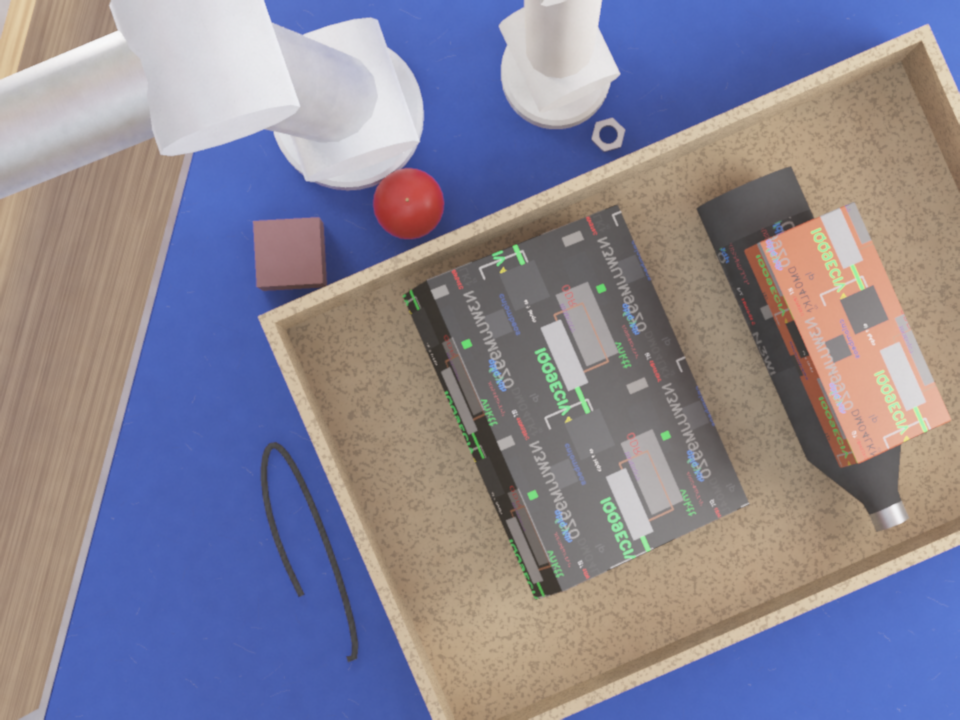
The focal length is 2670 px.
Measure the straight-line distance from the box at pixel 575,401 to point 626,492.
Roughly 0.3 ft.

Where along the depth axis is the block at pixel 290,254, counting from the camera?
Roughly 7.4 ft.

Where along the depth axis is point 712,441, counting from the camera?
Roughly 7.4 ft.

